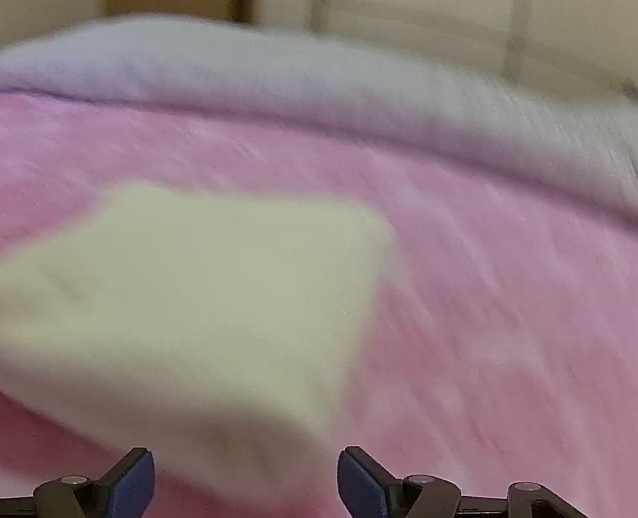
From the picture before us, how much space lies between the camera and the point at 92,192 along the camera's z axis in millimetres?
478

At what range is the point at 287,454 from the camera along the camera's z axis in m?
0.158

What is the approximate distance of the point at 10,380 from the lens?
16.2 cm

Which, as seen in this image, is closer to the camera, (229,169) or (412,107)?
(229,169)

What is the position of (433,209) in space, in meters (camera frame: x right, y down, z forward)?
(0.133, -0.060, 0.558)

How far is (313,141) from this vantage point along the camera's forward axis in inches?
28.09

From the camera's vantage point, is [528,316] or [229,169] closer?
[528,316]

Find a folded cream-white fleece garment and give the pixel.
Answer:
(178, 306)

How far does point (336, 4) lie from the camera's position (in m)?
1.839

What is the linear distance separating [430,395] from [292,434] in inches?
5.55

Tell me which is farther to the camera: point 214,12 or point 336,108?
point 214,12

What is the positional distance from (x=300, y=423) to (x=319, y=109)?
0.686m

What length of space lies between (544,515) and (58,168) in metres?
0.601

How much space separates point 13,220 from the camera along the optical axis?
0.401 meters

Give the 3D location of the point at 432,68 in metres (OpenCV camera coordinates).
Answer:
(0.235, -0.388, 0.917)

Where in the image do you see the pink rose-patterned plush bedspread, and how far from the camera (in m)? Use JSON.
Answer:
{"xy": [504, 332], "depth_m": 0.356}

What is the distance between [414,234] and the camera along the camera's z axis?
0.492 m

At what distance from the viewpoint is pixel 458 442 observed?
0.798 ft

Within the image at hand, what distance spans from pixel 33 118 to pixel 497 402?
82.0 cm
